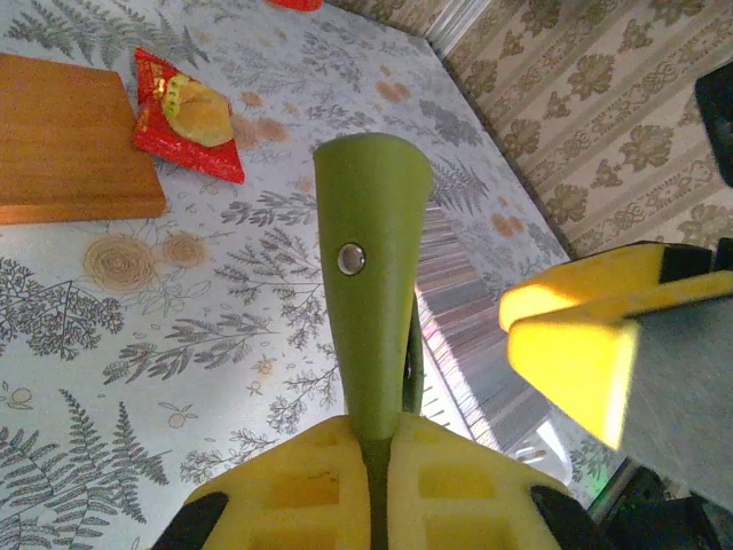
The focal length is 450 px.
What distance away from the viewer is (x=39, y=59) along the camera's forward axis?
296mm

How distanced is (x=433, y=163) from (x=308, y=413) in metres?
0.388

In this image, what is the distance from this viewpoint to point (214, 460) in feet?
0.817

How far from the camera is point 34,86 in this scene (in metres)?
0.284

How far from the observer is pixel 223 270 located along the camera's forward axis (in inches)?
12.43

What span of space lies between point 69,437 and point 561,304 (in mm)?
236

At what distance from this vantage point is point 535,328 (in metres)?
0.129

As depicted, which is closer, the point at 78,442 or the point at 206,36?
the point at 78,442

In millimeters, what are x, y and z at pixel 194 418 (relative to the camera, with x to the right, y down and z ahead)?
(-101, 82, 254)

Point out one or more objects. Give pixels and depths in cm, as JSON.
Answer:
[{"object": "green holder", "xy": [369, 264], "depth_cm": 7.9}, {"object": "credit cards", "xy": [458, 321], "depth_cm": 34.5}]

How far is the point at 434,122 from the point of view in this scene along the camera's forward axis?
64.6cm

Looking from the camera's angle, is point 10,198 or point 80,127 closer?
point 10,198

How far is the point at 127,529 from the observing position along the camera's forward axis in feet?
0.694

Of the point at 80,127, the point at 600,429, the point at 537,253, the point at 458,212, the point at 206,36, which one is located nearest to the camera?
the point at 600,429

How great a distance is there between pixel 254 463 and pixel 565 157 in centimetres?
76.4

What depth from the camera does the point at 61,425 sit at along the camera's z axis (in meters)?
0.217

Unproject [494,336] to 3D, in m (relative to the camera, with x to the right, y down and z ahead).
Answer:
(0.100, 0.049, 0.362)

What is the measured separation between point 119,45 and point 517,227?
50.1 cm
